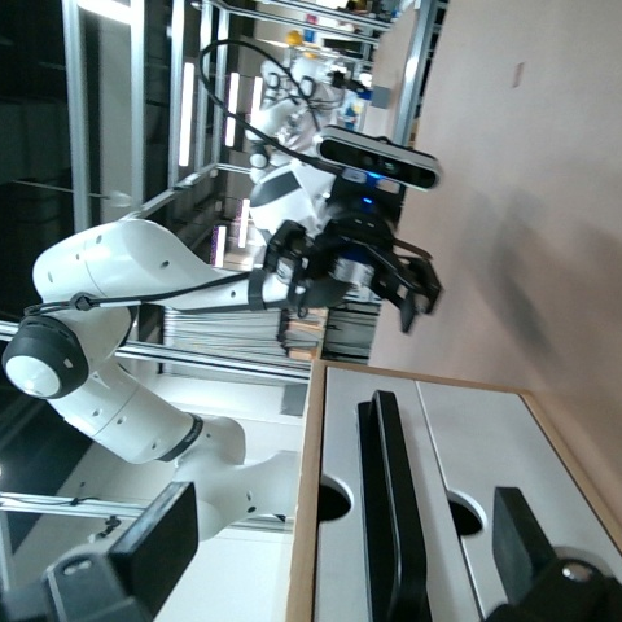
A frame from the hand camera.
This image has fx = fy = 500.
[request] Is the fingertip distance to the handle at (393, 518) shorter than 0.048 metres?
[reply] No.
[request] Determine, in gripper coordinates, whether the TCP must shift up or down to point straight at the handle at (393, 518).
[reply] Down.
